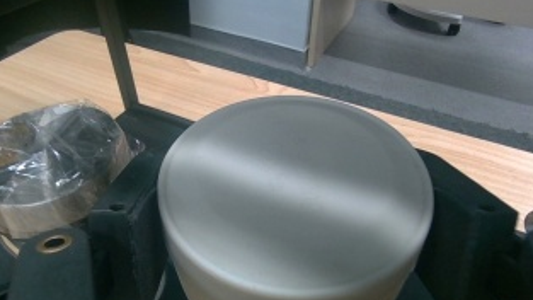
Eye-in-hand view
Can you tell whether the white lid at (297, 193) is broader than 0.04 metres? yes
